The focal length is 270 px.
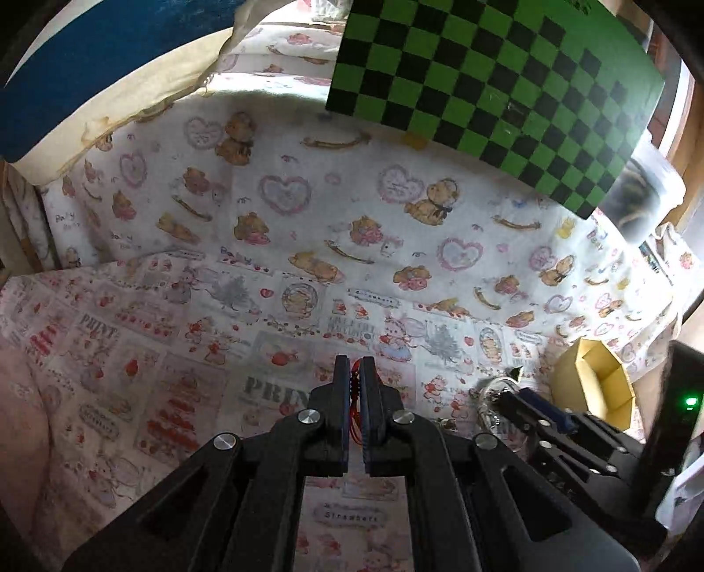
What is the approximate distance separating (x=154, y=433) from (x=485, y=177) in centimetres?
25.6

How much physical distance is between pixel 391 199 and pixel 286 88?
3.88 inches

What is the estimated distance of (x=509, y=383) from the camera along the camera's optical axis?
200 mm

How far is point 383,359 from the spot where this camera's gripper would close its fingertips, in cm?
6.4

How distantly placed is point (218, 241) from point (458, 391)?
22.6 centimetres

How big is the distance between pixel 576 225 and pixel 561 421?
0.14m

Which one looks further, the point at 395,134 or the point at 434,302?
the point at 434,302

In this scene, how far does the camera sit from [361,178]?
0.15 m

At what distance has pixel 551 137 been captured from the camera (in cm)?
9.1

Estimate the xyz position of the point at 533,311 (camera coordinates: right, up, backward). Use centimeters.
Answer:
(18.3, -1.8, -22.4)

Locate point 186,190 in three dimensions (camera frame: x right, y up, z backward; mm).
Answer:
(-123, 78, -165)

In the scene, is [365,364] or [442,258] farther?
[442,258]

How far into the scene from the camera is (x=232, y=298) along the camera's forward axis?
0.632ft

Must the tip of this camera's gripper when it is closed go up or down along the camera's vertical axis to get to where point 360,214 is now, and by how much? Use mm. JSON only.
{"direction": "up", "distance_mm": 87}

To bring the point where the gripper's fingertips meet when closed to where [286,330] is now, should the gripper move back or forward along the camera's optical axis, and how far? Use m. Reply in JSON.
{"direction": "forward", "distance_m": 0.056}

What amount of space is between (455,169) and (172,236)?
231 mm

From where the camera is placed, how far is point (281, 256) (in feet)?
0.69

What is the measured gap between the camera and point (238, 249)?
207mm

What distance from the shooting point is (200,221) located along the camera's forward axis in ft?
0.61

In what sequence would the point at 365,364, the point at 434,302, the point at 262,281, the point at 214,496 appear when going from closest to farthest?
the point at 214,496
the point at 365,364
the point at 262,281
the point at 434,302

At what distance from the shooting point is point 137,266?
0.647 feet

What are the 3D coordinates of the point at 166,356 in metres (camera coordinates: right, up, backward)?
(-0.126, -0.043, -0.150)

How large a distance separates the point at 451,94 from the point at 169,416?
230mm

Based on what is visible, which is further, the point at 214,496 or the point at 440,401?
the point at 440,401

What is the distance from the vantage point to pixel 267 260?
21.4 cm

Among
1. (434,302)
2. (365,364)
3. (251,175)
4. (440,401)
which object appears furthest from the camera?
(434,302)

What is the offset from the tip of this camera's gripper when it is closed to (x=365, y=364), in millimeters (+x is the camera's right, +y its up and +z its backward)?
(7, 5, 20)
